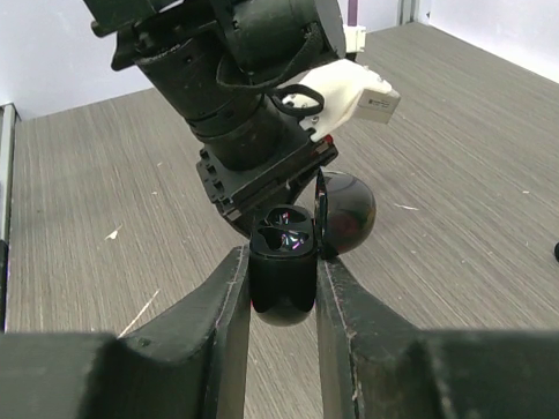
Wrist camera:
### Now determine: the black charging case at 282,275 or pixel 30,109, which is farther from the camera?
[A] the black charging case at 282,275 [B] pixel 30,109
[B]

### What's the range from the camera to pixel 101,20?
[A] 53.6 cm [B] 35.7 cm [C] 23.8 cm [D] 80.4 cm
[C]

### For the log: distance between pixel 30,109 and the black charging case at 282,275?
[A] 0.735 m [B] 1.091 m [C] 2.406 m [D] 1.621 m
[A]

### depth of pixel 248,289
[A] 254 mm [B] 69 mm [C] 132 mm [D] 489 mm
[C]

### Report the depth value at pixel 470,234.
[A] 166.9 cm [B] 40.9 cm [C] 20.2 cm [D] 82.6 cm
[B]

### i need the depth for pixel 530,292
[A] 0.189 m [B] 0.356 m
[B]

